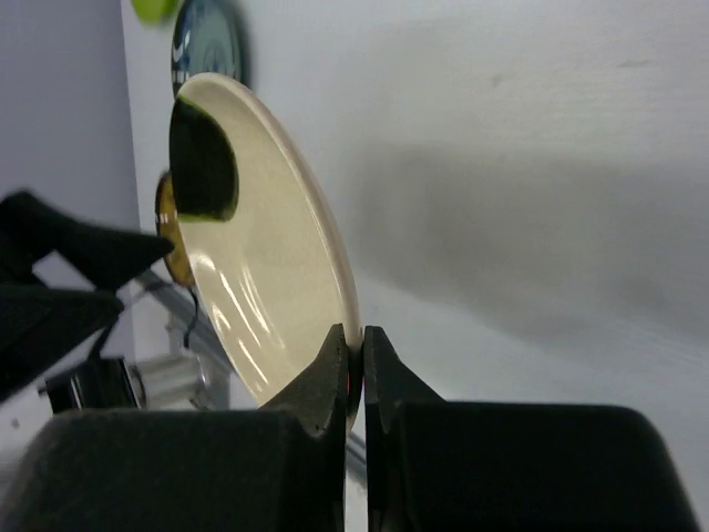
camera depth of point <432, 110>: 24.8 centimetres
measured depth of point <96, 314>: 24.0 centimetres
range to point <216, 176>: 19.7 centimetres
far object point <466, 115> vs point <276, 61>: point <276, 61>
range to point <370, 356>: 11.1 centimetres
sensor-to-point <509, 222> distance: 22.3 centimetres
